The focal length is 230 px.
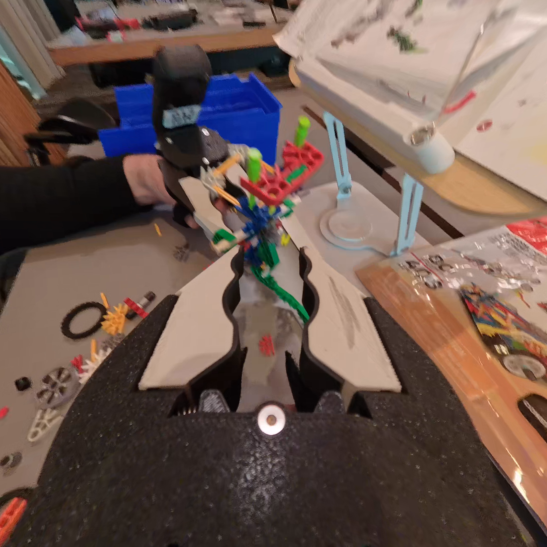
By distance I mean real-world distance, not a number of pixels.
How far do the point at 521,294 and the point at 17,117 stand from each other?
1.053 m

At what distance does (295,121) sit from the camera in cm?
58.6

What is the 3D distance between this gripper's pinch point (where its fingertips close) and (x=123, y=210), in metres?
0.305

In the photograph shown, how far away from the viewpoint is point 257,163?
0.373 feet

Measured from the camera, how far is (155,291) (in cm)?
28.6

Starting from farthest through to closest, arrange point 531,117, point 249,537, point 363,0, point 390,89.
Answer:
point 363,0 → point 390,89 → point 531,117 → point 249,537

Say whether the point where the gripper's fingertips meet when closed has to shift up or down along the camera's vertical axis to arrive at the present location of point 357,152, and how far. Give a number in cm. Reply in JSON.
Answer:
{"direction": "up", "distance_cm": 24.6}

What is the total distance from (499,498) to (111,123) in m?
0.622

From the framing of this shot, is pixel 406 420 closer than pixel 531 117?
Yes

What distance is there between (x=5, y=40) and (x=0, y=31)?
3.12 inches

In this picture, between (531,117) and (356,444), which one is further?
(531,117)

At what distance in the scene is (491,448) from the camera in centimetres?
17.2

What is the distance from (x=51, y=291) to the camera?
28.9cm

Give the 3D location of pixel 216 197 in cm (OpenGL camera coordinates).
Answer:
(-7.4, 9.8, -29.6)

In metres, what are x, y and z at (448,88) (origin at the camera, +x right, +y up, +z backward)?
(0.101, 0.107, -0.132)

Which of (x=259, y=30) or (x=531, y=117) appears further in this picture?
(x=259, y=30)

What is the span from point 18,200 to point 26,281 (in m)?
0.103

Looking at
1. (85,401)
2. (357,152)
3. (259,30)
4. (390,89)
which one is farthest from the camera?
(259,30)

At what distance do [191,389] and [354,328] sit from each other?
5.5cm

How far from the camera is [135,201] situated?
33.6cm

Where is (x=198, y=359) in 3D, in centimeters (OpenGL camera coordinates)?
(-2.3, -2.6, -6.9)

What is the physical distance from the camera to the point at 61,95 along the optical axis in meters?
3.097

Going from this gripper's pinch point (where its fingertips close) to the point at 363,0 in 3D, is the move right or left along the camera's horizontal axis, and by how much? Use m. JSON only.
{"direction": "right", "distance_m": 0.084}

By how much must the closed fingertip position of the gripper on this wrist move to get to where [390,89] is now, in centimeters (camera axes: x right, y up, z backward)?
(8.4, 11.8, -1.4)

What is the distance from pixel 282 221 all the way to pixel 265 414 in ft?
1.051

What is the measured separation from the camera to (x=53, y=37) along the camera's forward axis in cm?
374.4

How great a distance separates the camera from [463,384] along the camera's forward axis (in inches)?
7.77
